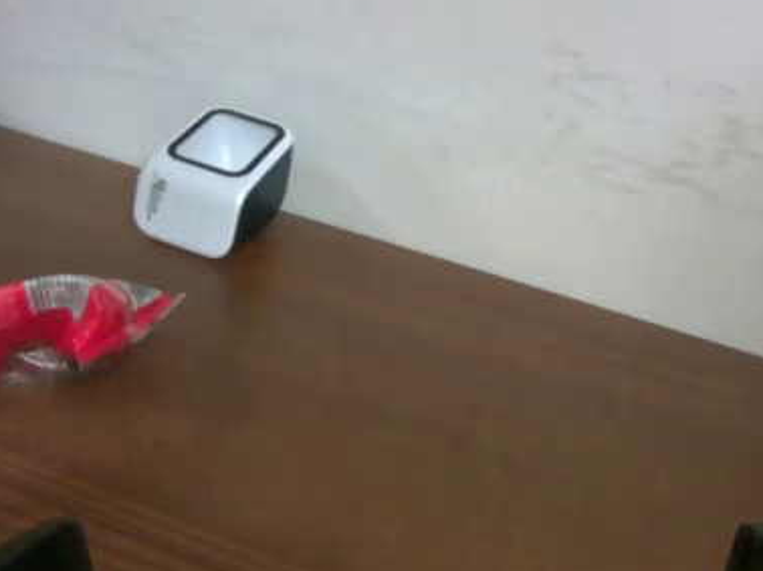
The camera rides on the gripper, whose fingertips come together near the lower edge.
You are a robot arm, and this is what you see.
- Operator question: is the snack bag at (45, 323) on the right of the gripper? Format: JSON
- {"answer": false}
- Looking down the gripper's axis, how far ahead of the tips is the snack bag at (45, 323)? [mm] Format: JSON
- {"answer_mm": 228}
